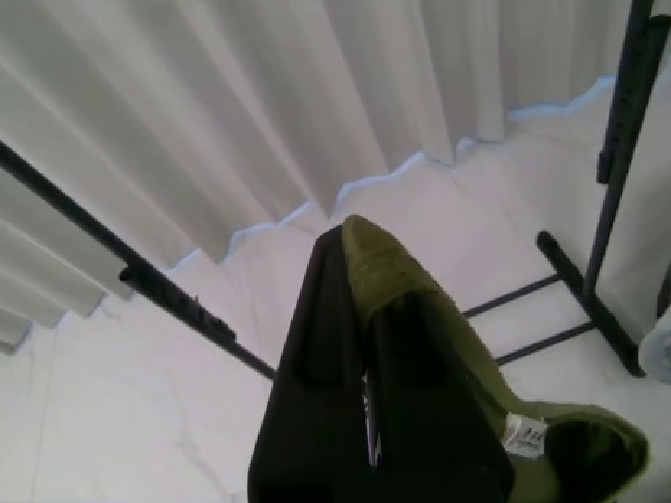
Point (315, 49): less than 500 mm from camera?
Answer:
No.
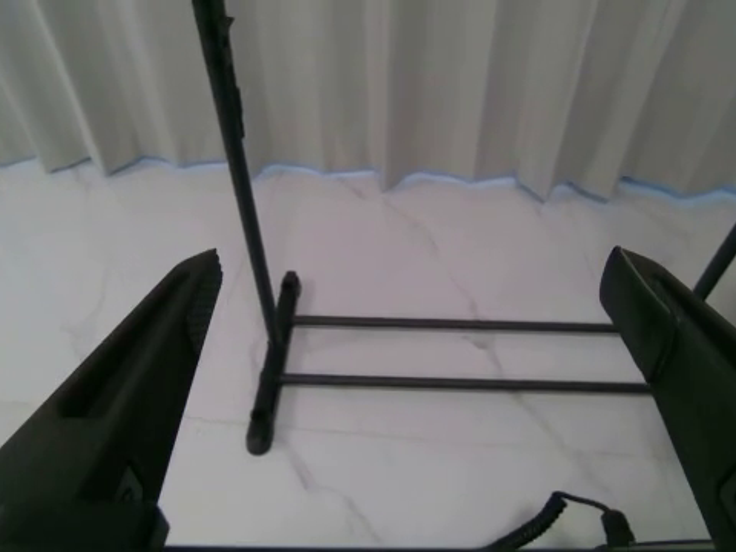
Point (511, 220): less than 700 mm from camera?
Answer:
No.
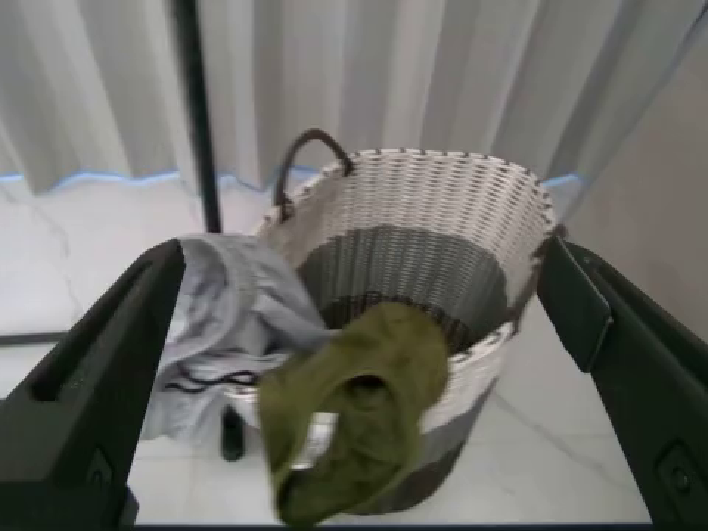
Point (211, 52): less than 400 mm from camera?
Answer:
No.
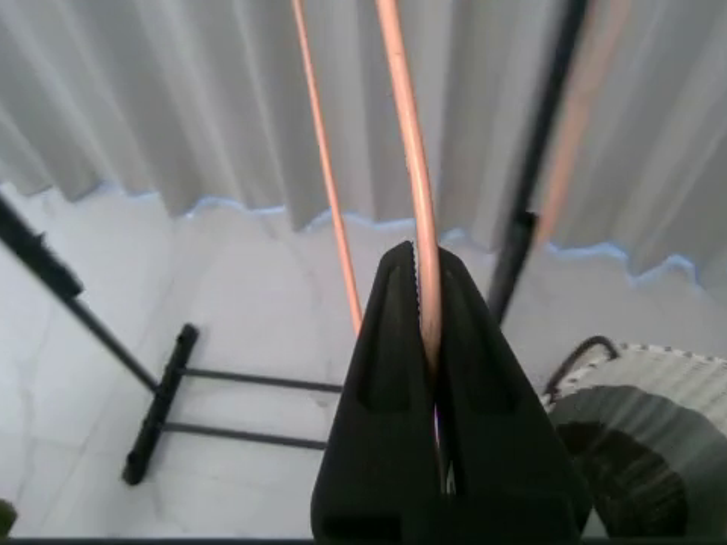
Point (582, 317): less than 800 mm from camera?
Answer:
No.
